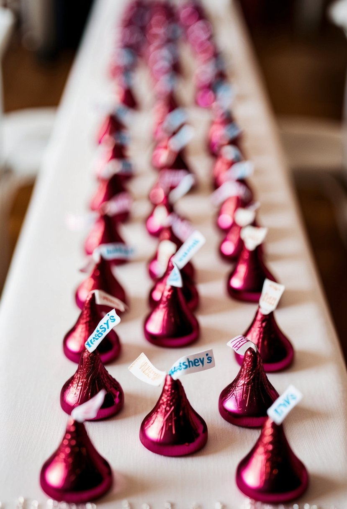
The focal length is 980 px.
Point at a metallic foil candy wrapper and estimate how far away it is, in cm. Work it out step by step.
Pixel: (271, 469)
Opposite edges: (267, 417), (275, 503)
Size in the image = √((275 - 267)² + (503 - 417)²) = 86 px
True size ≈ 2.4 cm
Distance = focal length · true size / size in the image = 980 · 2.4 / 86 = 27.3 cm
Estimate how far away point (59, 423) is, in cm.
30.3
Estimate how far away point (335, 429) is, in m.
0.300
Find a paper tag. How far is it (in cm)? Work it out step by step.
Pixel: (193, 364)
Opposite edges: (168, 373), (213, 356)
Size in the image = √((213 - 168)² + (373 - 356)²) = 48 px
True size ≈ 1.4 cm
Distance = focal length · true size / size in the image = 980 · 1.4 / 48 = 28.6 cm
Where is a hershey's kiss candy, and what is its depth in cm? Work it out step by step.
Pixel: (75, 469)
Opposite edges: (74, 502), (85, 403)
Size in the image = √((85 - 74)² + (502 - 403)²) = 100 px
True size ≈ 2.8 cm
Distance = focal length · true size / size in the image = 980 · 2.8 / 100 = 27.4 cm
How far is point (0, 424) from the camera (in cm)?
30.1
